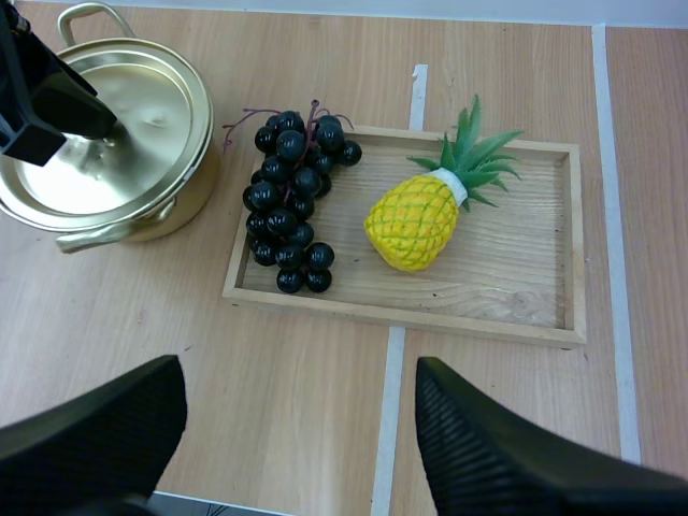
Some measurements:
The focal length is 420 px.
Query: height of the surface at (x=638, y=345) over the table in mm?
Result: Around 0 millimeters.
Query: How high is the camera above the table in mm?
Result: Around 321 millimeters.
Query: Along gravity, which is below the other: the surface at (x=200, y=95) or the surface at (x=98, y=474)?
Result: The surface at (x=200, y=95).
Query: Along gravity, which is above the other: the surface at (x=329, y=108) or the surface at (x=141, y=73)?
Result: The surface at (x=141, y=73).
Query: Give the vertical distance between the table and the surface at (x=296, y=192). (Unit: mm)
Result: Around 52 millimeters.
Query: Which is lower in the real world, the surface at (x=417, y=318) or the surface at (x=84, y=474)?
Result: The surface at (x=417, y=318).
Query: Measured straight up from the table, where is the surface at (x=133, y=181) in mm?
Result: Around 72 millimeters.
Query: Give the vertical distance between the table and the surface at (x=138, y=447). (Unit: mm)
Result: Around 224 millimeters.
